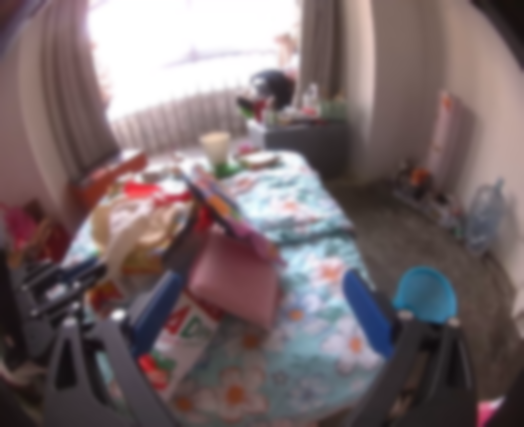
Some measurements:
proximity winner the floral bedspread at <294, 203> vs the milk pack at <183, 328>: milk pack
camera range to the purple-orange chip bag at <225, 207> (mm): 209
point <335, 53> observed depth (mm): 998
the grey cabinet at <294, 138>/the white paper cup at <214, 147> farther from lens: grey cabinet
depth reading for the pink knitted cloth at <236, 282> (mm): 192
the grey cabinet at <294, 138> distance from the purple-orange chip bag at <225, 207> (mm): 1007
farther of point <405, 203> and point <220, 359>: point <405, 203>
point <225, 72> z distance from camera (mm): 1810
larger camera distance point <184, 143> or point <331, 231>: point <184, 143>
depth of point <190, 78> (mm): 1738
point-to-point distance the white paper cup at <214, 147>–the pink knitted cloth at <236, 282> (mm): 360
